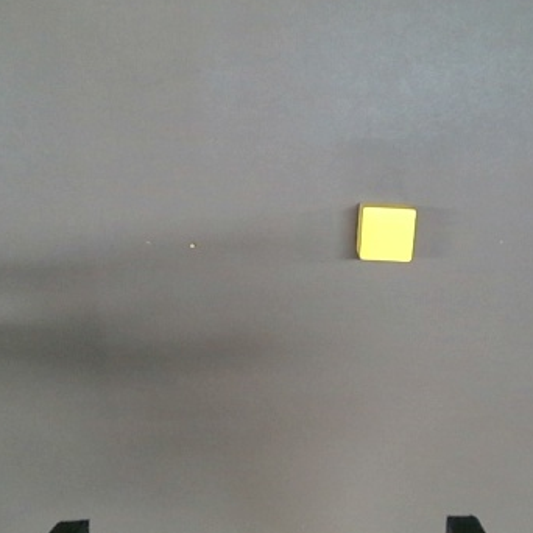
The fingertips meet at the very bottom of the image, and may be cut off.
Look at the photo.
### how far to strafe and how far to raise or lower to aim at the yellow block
right: 88 mm, then up: 83 mm

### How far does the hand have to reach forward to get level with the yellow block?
412 mm

